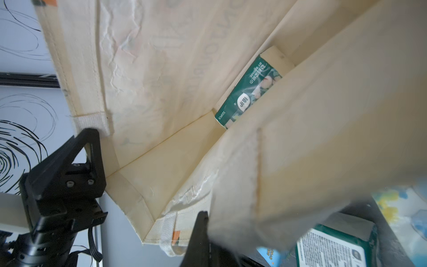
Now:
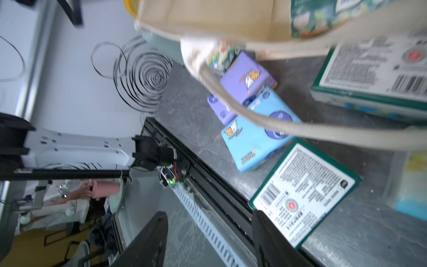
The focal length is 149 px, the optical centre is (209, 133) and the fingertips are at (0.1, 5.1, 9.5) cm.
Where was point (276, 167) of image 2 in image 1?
[296, 253]
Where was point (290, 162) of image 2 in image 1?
[303, 244]
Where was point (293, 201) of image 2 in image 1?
out of view
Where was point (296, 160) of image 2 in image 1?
[304, 239]
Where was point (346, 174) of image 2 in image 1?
[351, 243]
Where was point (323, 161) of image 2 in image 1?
[325, 234]
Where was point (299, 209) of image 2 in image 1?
out of view
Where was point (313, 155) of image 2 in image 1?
[314, 231]
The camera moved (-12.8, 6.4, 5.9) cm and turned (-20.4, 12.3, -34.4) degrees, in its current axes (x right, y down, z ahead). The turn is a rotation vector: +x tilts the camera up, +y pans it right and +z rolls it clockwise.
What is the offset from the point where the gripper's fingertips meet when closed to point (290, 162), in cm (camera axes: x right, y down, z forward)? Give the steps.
Match in image 1: (303, 244)
Lens distortion: small
Without the rotation = (303, 244) rotated by (20.4, -12.3, 34.4) degrees = (207, 191)
Shift in x = 207 - 290 = -83 px
Pixels from centre = 207 - 209 = -2 px
Depth = (focal length * move right - pixels from centre * move ahead) / shift = (149 * (-12.8) - (-2) * 5.9) / (-83) = (-1907.2 - (-11.8)) / (-83) = -1895.4 / (-83) = 22.8 cm
Right of the camera: about 12.5 cm
Down from the camera: about 4.3 cm
From the fingertips = (right, down, depth) - fingertips = (12.5, 4.3, 22.8) - (0.1, 5.1, 9.5) = (12.4, -0.8, 13.3) cm
Between the fingers? no
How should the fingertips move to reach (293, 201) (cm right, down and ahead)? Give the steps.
Match in image 1: out of view, so can't triangulate
Estimated depth: about 22.3 cm
Right of the camera: about 12.7 cm
Down from the camera: about 9.5 cm
From the fingertips = (right, down, depth) - fingertips = (12.7, 9.5, 22.3) - (0.1, 5.1, 9.5) = (12.6, 4.4, 12.8) cm
Between the fingers? no
